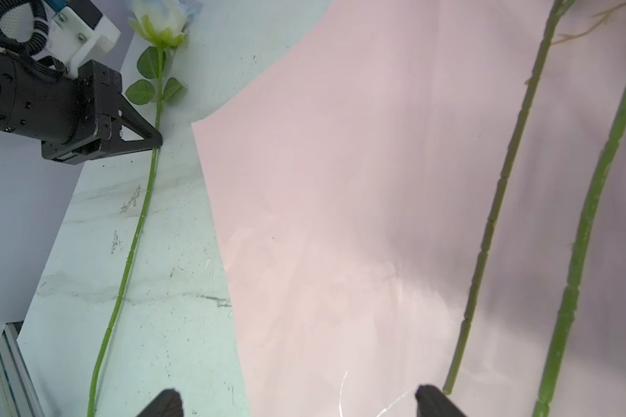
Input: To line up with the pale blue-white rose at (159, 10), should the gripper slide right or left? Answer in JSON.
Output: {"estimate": "left"}
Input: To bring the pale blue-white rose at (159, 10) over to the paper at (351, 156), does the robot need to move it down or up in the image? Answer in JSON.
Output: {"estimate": "down"}
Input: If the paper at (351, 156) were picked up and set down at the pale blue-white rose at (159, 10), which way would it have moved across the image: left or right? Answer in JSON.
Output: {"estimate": "left"}
